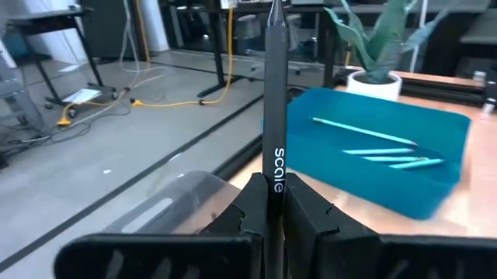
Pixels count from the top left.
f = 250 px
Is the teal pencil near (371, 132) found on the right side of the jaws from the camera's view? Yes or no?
Yes

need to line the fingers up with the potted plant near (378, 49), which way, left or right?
Right, I think.

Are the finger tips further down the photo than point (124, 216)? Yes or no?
No.

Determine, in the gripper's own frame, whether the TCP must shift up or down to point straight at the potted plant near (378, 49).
Move the gripper up.

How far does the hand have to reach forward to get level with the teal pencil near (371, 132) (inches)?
13 inches forward.

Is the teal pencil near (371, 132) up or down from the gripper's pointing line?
It's down.

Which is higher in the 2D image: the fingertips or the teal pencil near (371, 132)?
In the 2D image, the teal pencil near (371, 132) appears higher than the fingertips.

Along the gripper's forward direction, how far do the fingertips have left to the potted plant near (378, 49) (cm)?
The potted plant near (378, 49) is 37 centimeters ahead.

